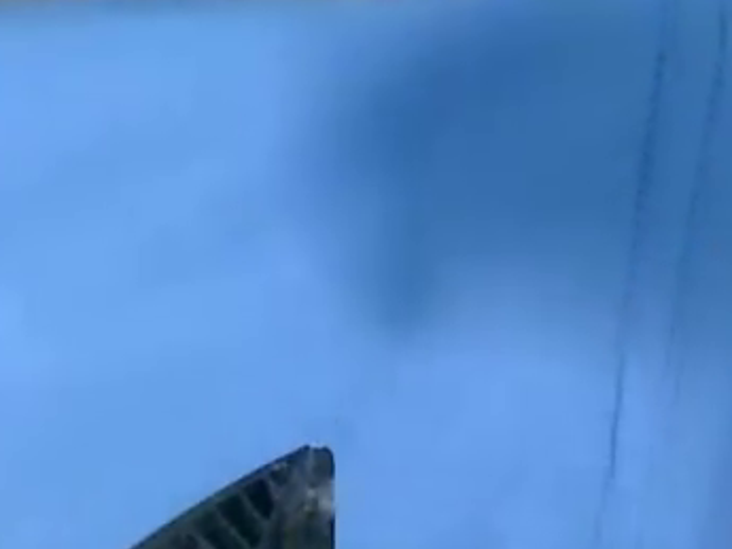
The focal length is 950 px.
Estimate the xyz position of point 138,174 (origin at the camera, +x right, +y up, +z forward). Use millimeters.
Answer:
(-38, 17, 162)

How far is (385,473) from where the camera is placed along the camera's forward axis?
0.175 metres

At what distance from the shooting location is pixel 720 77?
15.3cm

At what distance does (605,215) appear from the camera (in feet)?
0.526

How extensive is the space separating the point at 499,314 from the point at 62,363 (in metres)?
0.078

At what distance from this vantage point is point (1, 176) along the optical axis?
0.538 ft

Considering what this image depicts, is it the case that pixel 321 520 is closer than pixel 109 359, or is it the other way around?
pixel 321 520

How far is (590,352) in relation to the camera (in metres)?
0.167

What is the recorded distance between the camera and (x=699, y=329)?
6.47 inches

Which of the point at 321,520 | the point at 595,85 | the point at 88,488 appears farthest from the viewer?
the point at 88,488

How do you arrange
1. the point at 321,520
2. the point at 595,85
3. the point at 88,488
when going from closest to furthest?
the point at 321,520
the point at 595,85
the point at 88,488

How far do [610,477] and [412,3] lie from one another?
0.090 m

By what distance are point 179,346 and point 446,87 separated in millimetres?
65

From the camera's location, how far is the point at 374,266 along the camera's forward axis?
0.542ft

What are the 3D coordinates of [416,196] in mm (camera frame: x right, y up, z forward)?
(9, 13, 162)

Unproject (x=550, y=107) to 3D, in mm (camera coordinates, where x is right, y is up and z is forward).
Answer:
(30, 27, 156)

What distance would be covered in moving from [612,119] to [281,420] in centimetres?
7.8

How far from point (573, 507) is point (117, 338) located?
0.290ft

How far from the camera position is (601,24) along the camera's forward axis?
153 mm

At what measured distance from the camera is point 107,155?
16.2 centimetres

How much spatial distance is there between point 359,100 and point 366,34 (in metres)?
0.010

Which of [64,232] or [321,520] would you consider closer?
[321,520]
